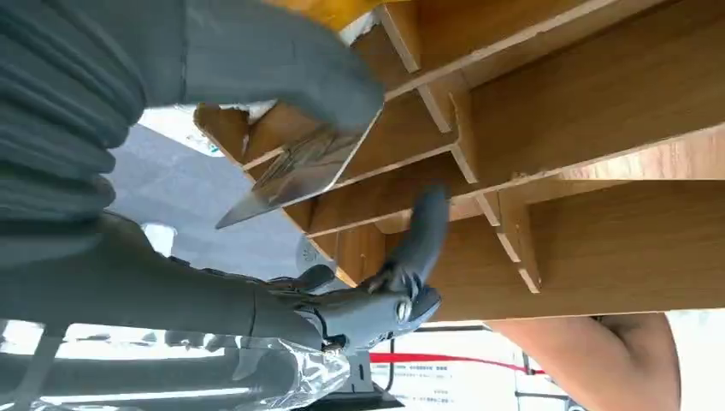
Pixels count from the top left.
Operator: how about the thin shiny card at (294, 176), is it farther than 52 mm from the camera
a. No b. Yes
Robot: b
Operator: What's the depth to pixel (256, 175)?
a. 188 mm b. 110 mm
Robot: a
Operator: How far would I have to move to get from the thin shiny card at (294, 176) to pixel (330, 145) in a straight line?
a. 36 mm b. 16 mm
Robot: b
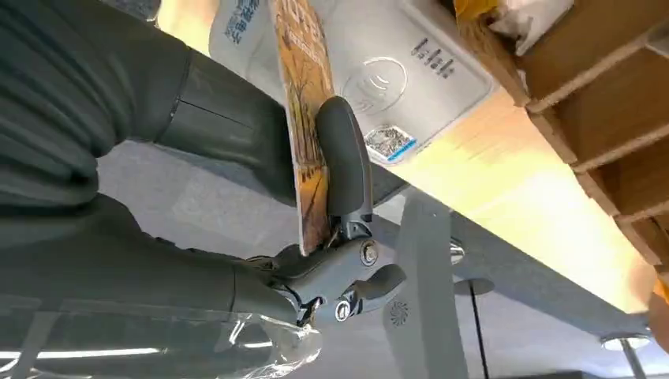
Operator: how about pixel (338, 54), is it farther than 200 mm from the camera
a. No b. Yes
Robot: a
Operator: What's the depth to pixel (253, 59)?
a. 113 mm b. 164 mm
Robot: b
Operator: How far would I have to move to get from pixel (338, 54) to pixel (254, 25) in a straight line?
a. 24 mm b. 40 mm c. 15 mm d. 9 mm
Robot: b
